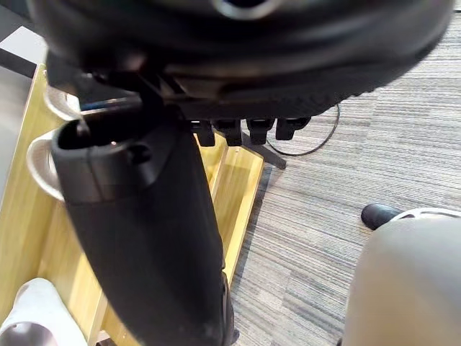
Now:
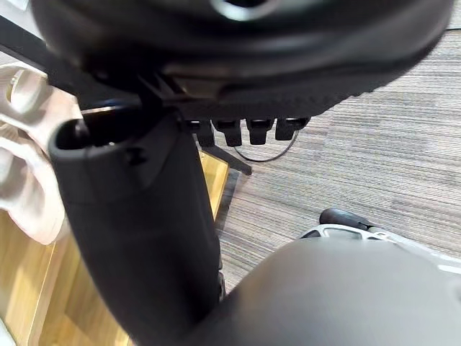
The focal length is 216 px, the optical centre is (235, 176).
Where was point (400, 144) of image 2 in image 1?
[452, 134]
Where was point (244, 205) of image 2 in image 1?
[278, 200]
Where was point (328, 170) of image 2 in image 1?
[371, 163]
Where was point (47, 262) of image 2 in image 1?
hidden
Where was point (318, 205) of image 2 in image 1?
[359, 200]
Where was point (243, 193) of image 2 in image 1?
[276, 188]
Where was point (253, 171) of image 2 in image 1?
[288, 165]
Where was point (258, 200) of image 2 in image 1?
[293, 194]
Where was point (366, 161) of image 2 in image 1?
[415, 153]
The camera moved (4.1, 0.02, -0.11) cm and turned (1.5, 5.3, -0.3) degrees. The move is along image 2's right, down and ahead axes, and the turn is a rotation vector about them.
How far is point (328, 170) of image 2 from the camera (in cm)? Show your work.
In image 1: (371, 163)
Lens distortion: small
Without the rotation = (371, 163) rotated by (-1.5, -5.3, 0.3) degrees = (344, 170)
Disparity in x = 344 − 328 = 16 px
Pixels from centre = 344 − 235 = 109 px
Depth = (focal length × move right − pixels from centre × move ahead) / disparity = (216 × 4.1 − 109 × (-0.11)) / 16 = (885.6 − (-11.99)) / 16 = 897.59 / 16 = 56.1 cm
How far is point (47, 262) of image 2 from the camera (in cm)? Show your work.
In image 1: hidden, so can't triangulate
Depth by eye ≈ 26.4 cm
